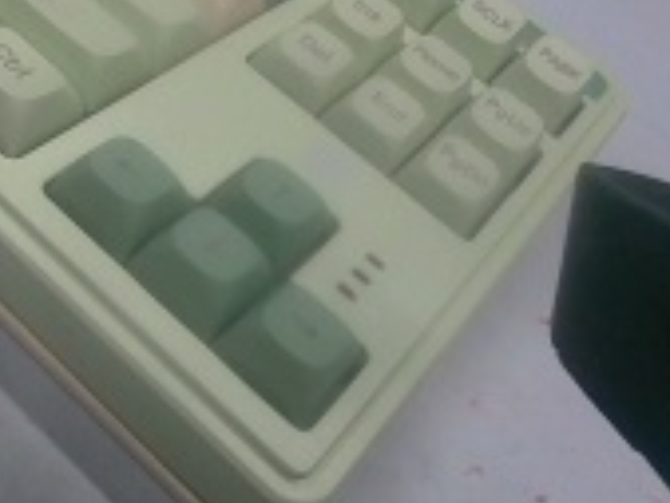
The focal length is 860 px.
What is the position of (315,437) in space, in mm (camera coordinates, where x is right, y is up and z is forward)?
(-3, -28, 133)

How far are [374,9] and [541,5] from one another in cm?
14.0

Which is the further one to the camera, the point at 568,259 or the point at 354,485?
the point at 354,485

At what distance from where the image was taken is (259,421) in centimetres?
13.0

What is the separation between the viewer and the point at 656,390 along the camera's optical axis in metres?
0.091

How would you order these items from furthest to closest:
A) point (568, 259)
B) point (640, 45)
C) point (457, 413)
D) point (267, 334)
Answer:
point (640, 45) > point (457, 413) > point (267, 334) > point (568, 259)

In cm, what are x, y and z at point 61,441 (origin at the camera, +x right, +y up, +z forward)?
(-4.4, -3.1, 13.6)

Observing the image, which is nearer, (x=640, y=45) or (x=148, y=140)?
(x=148, y=140)

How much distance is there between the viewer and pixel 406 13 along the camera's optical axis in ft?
0.670

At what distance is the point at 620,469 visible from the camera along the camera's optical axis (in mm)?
190

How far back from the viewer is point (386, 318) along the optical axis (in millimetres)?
152

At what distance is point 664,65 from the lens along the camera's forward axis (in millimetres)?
322

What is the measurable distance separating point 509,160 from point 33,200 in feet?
0.317

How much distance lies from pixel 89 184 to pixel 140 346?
2.8cm

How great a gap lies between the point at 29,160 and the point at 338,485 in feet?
0.237

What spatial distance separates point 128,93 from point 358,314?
0.059 metres

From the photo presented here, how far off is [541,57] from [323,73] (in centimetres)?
5.6

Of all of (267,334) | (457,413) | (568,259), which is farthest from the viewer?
(457,413)

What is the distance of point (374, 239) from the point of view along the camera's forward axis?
0.162m

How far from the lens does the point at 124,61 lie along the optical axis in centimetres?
15.4

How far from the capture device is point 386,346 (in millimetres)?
149

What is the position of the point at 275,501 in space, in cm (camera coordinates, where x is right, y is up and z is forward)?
(-0.9, -3.6, 12.8)
